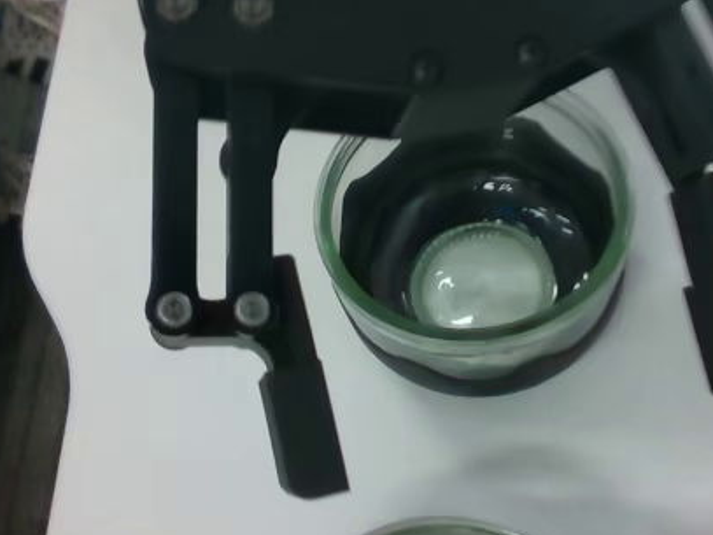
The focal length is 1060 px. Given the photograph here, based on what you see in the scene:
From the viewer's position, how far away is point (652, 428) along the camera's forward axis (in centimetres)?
26.3

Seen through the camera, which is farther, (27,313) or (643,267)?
(27,313)

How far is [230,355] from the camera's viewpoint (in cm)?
29.4

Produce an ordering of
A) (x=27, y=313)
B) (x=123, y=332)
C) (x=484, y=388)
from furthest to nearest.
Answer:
(x=27, y=313) → (x=123, y=332) → (x=484, y=388)

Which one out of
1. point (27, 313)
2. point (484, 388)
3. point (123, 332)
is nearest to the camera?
point (484, 388)

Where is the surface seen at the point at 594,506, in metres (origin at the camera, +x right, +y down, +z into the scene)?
(0.058, 0.058, 0.257)

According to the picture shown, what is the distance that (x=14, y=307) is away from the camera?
1200 millimetres

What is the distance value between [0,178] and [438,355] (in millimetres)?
1004

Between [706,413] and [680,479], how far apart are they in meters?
0.02

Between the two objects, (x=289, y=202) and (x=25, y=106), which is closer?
(x=289, y=202)

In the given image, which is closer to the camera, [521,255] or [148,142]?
[521,255]

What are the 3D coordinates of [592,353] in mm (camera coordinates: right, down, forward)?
(62, 22, 274)

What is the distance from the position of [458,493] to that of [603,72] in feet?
0.43

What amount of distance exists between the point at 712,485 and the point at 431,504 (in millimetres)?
68

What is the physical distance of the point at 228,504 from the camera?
0.28 m

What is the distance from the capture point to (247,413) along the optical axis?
28.5 centimetres

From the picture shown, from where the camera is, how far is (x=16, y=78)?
118.7 centimetres

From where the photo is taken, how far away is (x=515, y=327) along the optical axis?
0.752 feet

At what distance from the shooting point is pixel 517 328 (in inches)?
9.01

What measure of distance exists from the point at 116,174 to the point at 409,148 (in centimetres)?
10.3

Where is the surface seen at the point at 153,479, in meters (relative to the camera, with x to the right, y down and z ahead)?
(-0.053, 0.056, 0.282)

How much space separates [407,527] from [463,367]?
0.04m

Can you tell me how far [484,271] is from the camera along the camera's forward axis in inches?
11.45
